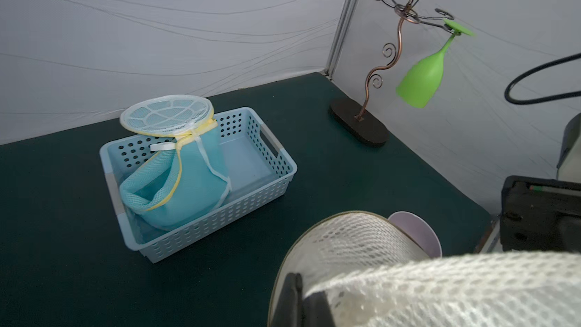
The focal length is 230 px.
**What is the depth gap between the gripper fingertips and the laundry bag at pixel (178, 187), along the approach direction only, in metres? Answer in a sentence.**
The gripper's remaining advance to be level with the laundry bag at pixel (178, 187) is 0.259 metres.

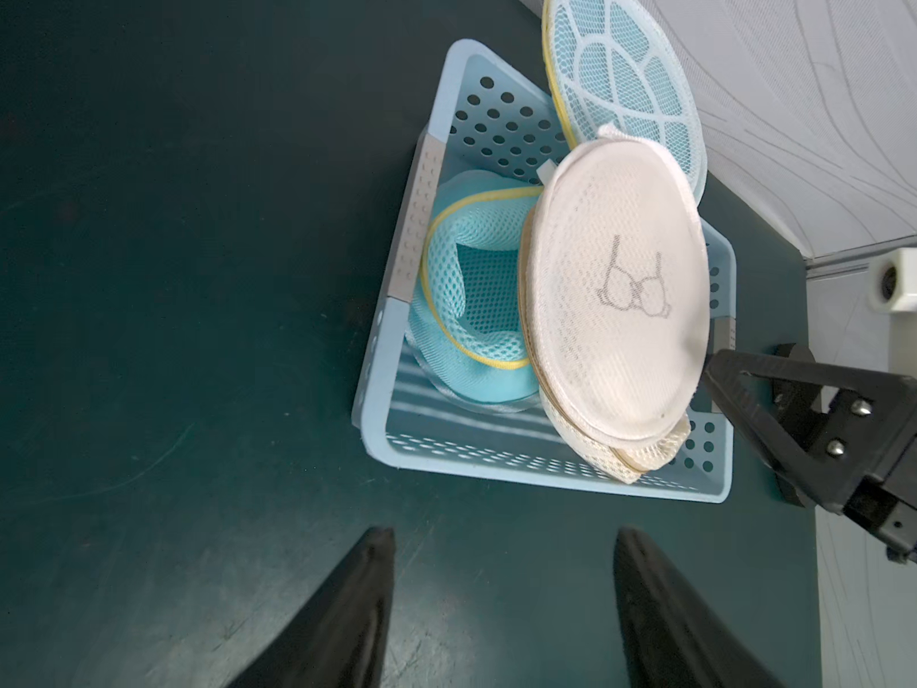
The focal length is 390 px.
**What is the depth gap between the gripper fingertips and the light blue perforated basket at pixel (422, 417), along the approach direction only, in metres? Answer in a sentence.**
The gripper's remaining advance to be level with the light blue perforated basket at pixel (422, 417) is 0.141 metres.

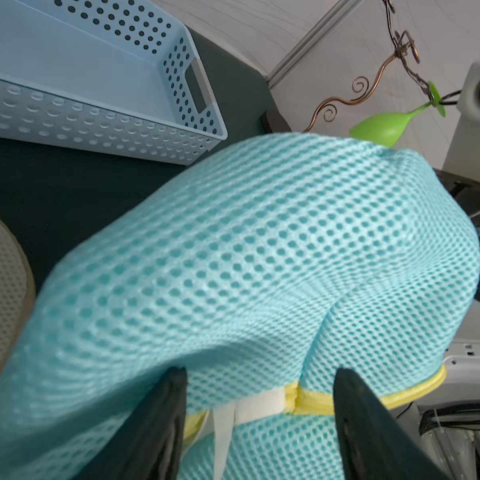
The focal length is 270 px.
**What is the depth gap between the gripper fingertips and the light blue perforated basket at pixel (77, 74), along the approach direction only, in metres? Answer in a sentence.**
The gripper's remaining advance to be level with the light blue perforated basket at pixel (77, 74) is 0.326 metres.

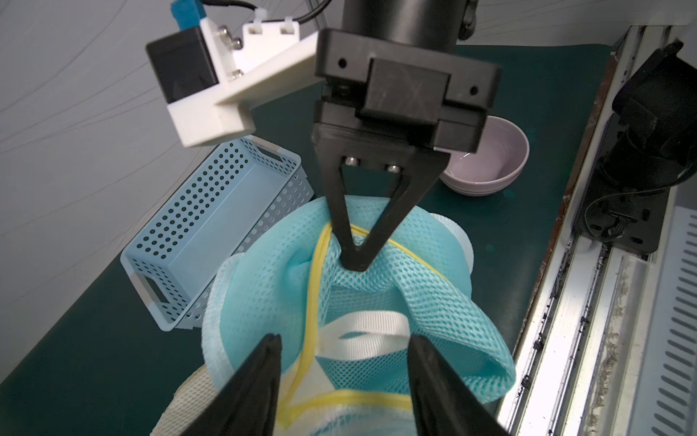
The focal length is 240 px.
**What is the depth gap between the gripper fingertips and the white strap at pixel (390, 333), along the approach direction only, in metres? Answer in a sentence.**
The gripper's remaining advance to be level with the white strap at pixel (390, 333) is 0.025 metres.

